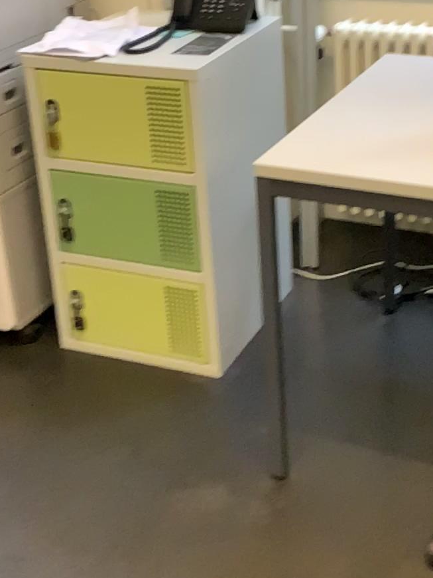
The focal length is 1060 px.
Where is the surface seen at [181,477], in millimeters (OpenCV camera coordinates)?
(-75, 406, 2368)

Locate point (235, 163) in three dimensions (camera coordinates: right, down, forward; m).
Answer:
(0.05, -0.31, 2.65)

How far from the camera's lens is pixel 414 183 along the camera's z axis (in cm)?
186

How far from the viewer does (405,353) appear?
2.74 metres

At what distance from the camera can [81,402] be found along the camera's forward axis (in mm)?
2646

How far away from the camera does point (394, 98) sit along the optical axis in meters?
2.25

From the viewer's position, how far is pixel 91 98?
2502mm

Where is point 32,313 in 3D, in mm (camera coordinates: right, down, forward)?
(-504, 64, 2950)

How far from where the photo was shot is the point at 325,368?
2.71 meters

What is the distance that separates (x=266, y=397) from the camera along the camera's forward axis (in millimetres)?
2621

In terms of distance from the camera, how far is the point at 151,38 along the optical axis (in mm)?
2585

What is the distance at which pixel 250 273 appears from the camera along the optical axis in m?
2.81
